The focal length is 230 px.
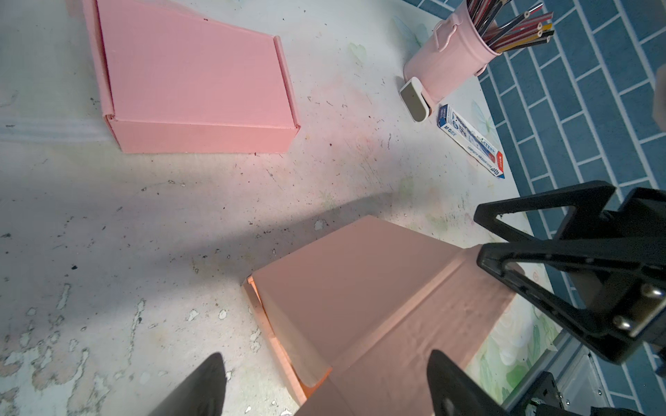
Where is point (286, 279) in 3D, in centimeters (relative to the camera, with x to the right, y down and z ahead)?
(-2.9, 3.8, 18.0)

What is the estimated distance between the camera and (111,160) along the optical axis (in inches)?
7.69

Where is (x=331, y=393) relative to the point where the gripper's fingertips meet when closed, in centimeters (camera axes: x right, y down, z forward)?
(0.4, 1.9, 1.1)

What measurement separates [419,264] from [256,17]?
34.3cm

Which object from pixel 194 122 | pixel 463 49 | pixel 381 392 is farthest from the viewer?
pixel 463 49

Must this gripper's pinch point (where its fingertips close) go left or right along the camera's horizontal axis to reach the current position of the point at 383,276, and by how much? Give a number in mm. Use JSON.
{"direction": "right", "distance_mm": 43}

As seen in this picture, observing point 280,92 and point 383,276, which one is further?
point 280,92

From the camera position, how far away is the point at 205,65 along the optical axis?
20.6 cm

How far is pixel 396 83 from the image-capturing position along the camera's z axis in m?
0.413

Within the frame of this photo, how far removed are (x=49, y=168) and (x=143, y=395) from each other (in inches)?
6.88

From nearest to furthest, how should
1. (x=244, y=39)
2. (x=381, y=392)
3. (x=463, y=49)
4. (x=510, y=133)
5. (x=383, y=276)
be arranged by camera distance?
(x=381, y=392), (x=383, y=276), (x=244, y=39), (x=463, y=49), (x=510, y=133)

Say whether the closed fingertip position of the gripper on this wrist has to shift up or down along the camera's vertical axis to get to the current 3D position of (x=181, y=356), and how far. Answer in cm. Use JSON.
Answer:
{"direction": "down", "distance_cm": 4.6}

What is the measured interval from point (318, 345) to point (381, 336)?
3.3cm

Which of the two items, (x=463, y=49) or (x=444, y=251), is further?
(x=463, y=49)

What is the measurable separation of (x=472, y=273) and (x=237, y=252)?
19.7 centimetres

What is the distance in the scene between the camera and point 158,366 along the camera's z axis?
0.593ft

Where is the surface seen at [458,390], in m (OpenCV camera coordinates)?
(0.041, 0.046, 0.071)

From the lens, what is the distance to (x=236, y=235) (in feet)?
0.750

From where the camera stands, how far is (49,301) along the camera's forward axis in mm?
162

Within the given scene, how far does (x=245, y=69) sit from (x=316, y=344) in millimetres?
235

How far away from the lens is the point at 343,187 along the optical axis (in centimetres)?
30.5

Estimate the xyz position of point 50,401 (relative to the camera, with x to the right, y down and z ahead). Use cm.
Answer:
(-18.0, 10.6, 15.2)

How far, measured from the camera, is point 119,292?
0.180 metres

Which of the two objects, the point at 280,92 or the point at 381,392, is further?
the point at 280,92

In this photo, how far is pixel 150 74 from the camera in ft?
0.602

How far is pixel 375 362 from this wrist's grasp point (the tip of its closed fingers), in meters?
0.034

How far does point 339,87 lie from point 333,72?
0.023m
